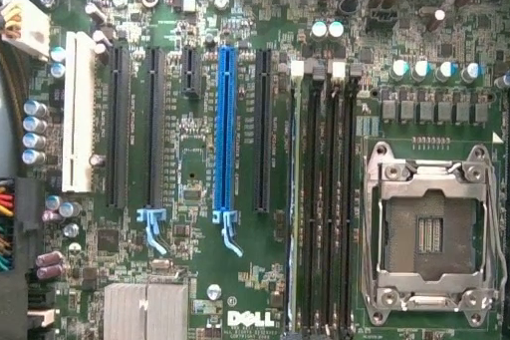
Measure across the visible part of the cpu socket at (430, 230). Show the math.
True span ≈ 8.5 cm
Edges: (429, 310), (431, 161)
Span in the image = √((431 − 429)² + (310 − 161)²) = 149 px
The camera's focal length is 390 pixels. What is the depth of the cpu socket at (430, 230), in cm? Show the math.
Distance from the camera = focal length × true span / span in the image = 390 × 8.5 / 149 = 22.2 cm
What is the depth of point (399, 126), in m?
0.23
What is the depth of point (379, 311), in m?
0.22
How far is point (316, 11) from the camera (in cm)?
22.7
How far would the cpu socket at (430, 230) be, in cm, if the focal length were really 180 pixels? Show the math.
Distance from the camera = focal length × true span / span in the image = 180 × 8.5 / 149 = 10.3 cm
